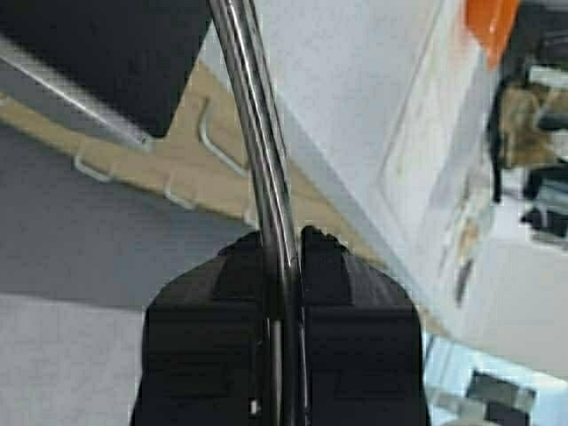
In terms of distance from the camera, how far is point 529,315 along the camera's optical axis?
2346 millimetres

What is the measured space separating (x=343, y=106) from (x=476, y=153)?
847 millimetres

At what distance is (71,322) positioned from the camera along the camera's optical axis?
1426mm

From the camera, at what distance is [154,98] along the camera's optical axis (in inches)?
8.70

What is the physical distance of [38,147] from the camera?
1.178 meters

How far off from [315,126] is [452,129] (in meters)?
0.504

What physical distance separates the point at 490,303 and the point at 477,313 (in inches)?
2.69

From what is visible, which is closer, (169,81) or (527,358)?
(169,81)

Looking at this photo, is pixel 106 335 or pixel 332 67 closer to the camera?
pixel 332 67

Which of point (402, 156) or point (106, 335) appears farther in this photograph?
point (106, 335)

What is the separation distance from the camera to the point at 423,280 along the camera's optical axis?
3.419 feet

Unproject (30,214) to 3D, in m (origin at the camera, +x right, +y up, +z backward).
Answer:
(-0.530, 0.029, -1.213)

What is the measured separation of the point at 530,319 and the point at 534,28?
1532mm

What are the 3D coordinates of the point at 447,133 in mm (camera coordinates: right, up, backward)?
(221, 130, -806)

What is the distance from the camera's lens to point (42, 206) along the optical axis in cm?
123.8

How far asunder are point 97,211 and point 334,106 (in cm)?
111.5

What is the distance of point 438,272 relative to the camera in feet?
3.904

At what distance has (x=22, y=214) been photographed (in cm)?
119.3

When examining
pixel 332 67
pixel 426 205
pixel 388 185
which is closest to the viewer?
pixel 332 67

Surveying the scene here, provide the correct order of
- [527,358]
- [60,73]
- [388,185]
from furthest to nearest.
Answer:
[527,358]
[388,185]
[60,73]

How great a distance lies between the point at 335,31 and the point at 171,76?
0.165 m

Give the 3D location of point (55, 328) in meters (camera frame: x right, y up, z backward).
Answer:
(-0.544, -0.237, -1.380)

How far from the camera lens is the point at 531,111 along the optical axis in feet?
4.293
